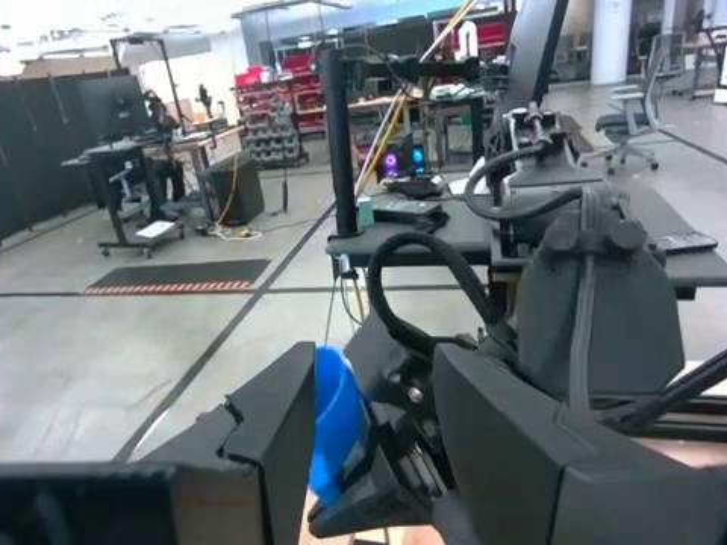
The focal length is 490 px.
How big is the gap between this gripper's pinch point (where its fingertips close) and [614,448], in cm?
5.5

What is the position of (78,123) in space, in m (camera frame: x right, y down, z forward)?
(-3.008, -1.573, 4.953)

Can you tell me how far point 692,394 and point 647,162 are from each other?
4518 mm

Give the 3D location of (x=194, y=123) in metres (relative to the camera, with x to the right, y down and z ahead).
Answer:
(-1.709, -1.507, 4.847)

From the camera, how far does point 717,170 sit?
411.8cm

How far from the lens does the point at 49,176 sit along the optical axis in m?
4.80

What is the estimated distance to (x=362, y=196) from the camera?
1159 mm

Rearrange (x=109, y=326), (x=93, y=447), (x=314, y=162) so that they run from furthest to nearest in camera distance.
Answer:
(x=314, y=162) → (x=109, y=326) → (x=93, y=447)

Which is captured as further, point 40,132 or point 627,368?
point 40,132

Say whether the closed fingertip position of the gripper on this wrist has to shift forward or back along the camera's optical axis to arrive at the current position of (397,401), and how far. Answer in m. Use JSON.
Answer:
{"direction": "forward", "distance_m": 0.135}

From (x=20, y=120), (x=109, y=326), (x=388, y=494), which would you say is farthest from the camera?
(x=20, y=120)

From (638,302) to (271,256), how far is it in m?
3.49

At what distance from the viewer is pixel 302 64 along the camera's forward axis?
5.32m

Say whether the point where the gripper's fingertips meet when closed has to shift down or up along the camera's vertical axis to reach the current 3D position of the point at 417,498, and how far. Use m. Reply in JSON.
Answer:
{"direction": "down", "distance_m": 0.096}

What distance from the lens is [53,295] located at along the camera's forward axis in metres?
3.42

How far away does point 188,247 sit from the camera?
3.98m

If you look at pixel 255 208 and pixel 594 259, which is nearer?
pixel 594 259

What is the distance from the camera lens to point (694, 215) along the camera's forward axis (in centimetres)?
338.6

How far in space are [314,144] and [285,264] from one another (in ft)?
10.50

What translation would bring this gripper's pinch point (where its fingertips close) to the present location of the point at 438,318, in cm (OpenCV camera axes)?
(37.6, 21.7, 244.2)

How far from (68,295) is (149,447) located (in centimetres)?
201.2

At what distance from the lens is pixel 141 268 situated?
12.066 feet

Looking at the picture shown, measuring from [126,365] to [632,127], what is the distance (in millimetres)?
4783

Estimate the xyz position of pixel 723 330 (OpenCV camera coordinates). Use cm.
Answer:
(156.8, 25.5, 223.0)

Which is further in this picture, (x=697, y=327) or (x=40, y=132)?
(x=40, y=132)

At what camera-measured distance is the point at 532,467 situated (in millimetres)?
65

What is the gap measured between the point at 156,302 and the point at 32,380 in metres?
0.86
